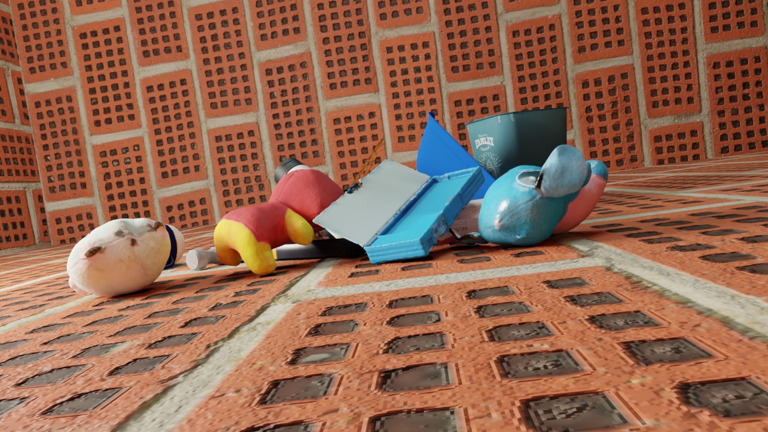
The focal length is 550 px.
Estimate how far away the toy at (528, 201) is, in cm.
72.7
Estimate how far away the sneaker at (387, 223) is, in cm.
108.4
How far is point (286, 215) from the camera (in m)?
0.777
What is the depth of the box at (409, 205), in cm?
80.6
